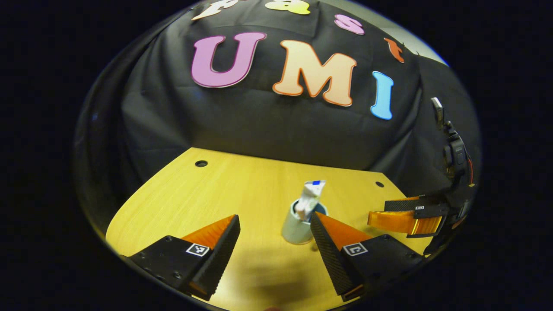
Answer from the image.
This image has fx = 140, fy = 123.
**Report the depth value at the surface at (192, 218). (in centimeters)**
28.6

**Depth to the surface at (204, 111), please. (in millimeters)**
536

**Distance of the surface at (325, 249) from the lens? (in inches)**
3.3

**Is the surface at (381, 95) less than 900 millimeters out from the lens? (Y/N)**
Y.

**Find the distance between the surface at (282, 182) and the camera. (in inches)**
20.6

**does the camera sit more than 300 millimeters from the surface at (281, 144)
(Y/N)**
Y.

